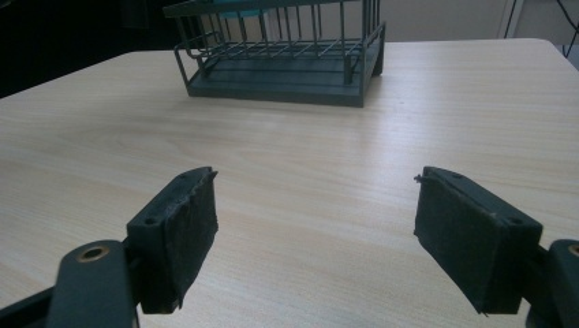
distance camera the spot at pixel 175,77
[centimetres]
about 45.6 centimetres

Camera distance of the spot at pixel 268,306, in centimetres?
about 14.1 centimetres

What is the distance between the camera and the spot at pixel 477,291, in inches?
about 2.8 inches

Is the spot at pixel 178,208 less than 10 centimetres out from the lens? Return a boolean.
true

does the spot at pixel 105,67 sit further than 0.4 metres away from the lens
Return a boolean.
true

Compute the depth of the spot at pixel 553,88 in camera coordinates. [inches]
about 10.8 inches

